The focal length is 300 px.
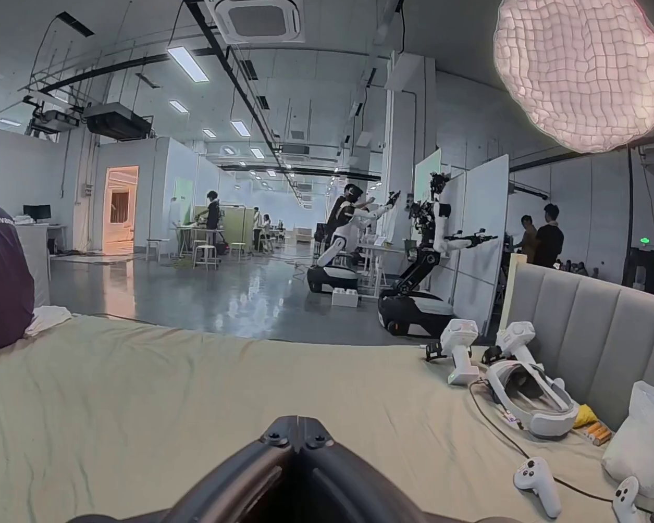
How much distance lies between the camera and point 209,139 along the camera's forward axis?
7255 mm

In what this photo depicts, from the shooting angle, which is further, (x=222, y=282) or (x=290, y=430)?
(x=222, y=282)

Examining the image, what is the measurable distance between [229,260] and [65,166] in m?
4.912

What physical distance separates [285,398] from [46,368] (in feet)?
2.132

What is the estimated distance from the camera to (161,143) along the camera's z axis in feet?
20.042

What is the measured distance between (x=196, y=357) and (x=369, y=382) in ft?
1.619

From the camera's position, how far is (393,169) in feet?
19.282

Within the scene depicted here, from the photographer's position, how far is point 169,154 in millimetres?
6191

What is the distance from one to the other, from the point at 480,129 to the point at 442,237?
5753mm

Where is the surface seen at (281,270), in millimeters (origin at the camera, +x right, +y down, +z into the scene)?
(-869, 171, 5637)

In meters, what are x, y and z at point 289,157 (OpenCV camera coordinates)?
(-0.954, -2.784, 7.538)

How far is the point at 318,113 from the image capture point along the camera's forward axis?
7.414 m

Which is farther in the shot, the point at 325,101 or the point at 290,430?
the point at 325,101

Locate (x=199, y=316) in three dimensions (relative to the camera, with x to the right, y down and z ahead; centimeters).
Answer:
(-126.0, 53.3, 271.9)

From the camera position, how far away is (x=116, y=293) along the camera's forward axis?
3.149 m

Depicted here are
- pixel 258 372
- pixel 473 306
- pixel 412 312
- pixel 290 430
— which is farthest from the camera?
pixel 473 306

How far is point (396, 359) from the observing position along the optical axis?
92.5cm

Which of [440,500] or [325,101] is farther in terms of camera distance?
[325,101]

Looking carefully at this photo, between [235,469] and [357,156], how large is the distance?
7.770 m

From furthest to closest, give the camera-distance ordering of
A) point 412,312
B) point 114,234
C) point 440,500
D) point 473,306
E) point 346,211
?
point 114,234, point 346,211, point 473,306, point 412,312, point 440,500

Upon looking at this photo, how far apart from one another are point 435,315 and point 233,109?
21.895 feet

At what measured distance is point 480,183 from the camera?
2.887 meters

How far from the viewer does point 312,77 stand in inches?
247.16
